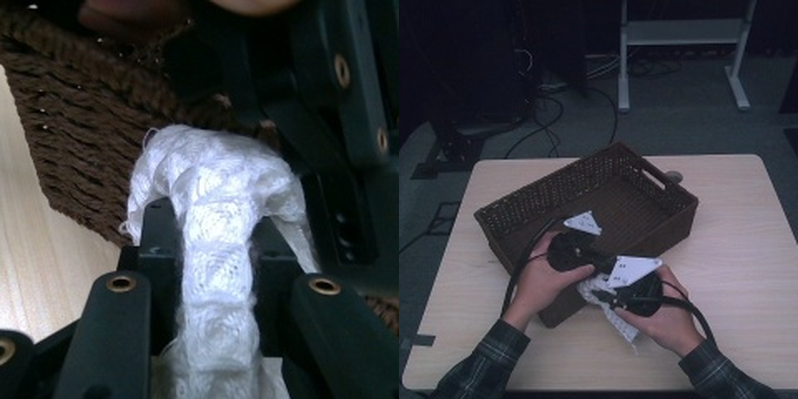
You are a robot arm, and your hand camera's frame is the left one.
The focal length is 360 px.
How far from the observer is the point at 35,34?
0.113 metres

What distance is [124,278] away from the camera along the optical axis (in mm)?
71

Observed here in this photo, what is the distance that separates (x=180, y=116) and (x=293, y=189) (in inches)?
1.84

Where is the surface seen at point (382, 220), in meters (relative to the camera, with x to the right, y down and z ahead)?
(0.043, 0.005, 0.089)

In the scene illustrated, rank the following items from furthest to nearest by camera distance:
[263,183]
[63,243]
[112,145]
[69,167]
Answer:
[63,243], [69,167], [112,145], [263,183]

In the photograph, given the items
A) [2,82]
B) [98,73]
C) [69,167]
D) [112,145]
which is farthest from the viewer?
[2,82]

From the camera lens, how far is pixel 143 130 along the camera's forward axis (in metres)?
0.127

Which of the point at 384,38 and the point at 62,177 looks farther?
the point at 62,177

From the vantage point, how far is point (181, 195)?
0.083 m

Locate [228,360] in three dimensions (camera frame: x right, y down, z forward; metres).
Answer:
(0.005, 0.030, 0.069)

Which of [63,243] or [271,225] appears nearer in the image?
[271,225]

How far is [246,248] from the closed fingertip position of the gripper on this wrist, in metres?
0.036

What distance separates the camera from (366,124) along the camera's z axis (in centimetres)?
7.8

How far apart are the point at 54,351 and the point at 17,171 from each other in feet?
0.600

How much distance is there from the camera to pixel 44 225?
0.200 metres

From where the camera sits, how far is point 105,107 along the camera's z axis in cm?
12.7

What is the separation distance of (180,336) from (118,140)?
8.5 cm

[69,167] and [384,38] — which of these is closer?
[384,38]

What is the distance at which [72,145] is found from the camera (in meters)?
0.150

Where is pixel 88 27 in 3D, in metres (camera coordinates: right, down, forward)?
(-0.036, -0.055, 0.113)

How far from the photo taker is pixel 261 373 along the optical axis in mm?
75

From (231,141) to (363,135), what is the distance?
0.027 m

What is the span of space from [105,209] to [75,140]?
0.146 feet

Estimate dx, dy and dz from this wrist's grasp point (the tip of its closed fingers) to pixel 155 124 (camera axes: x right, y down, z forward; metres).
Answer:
(-0.013, -0.032, 0.010)

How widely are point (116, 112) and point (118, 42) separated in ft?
0.076

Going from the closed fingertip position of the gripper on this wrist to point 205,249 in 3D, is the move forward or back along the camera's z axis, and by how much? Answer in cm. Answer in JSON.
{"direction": "back", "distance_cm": 3.7}

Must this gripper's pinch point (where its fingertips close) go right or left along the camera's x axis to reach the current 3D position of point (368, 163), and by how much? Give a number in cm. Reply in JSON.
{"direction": "right", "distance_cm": 3.8}
